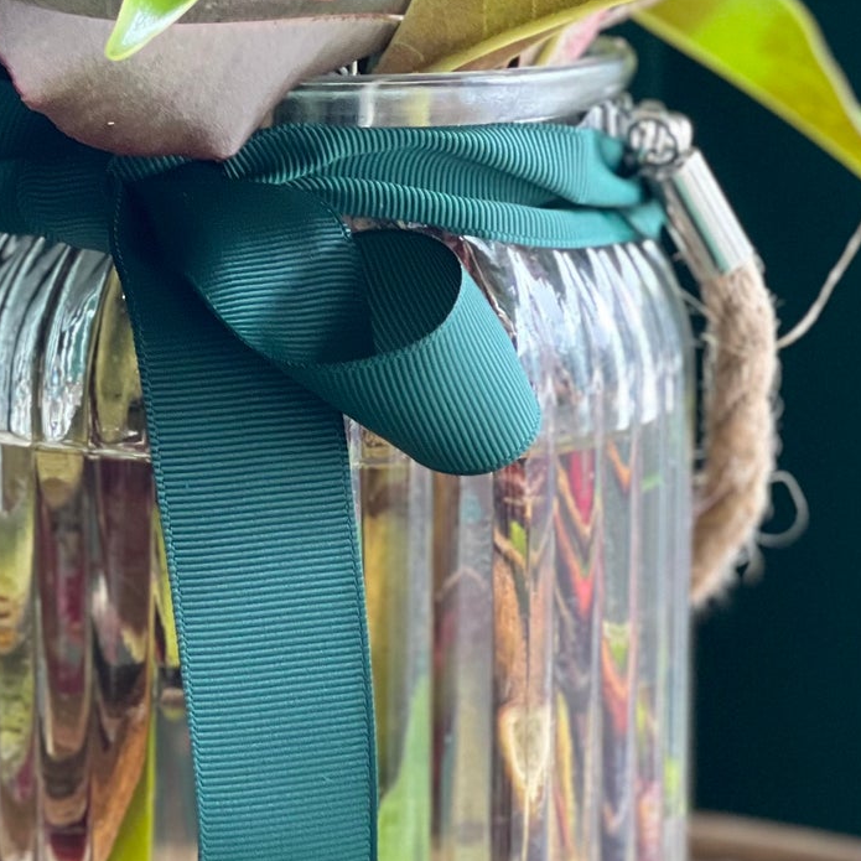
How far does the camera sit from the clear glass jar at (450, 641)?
Approximately 66.6 cm.
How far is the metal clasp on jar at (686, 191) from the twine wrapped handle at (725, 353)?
Approximately 3.2 cm.
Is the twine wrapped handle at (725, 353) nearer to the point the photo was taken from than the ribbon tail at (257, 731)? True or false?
False.
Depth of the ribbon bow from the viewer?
Approximately 62.4 cm.
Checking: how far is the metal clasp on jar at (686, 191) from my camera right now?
Approximately 71.1 cm.
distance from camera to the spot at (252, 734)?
Approximately 61.9 cm.
